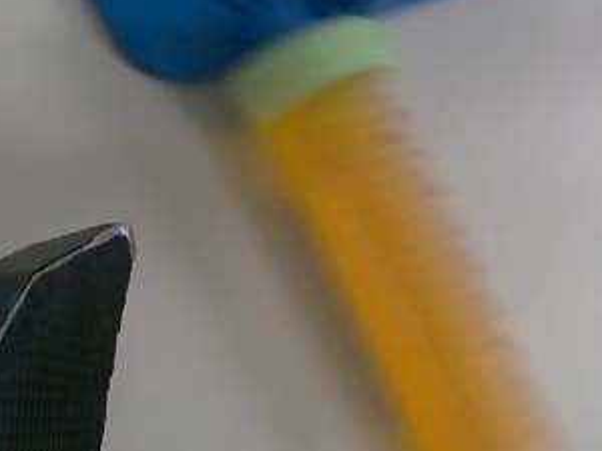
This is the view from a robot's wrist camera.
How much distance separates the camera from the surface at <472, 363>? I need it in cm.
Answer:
Its depth is about 16.8 cm.
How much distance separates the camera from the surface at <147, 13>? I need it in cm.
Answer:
Its depth is about 17.6 cm.
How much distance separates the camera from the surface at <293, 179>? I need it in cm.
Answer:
Its depth is about 17.7 cm.
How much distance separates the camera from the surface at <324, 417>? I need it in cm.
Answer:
Its depth is about 17.2 cm.
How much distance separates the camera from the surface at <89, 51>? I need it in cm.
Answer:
Its depth is about 17.5 cm.
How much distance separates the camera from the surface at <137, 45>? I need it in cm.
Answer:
Its depth is about 17.6 cm.
